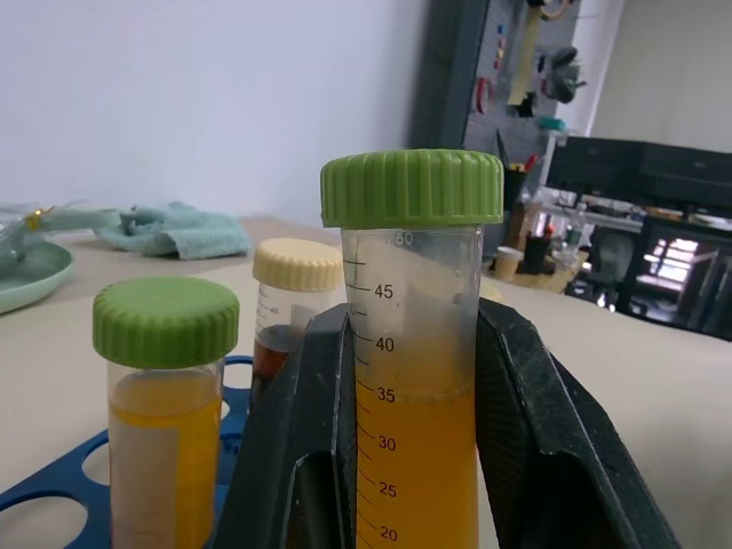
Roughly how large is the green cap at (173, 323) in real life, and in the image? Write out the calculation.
Physical span ≈ 3.4 cm
Opposite edges: (93, 323), (237, 323)
Span in pixels = 237 − 93 = 144 px
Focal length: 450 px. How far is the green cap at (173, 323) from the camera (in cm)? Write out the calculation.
Distance = focal length × physical span ÷ span in pixels = 450 × 3.4 ÷ 144 = 10.6 cm
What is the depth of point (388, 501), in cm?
8.6
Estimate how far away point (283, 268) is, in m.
0.17
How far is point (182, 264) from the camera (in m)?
0.53
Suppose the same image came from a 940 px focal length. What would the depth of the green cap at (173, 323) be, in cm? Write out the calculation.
Distance = focal length × physical span ÷ span in pixels = 940 × 3.4 ÷ 144 = 22.2 cm
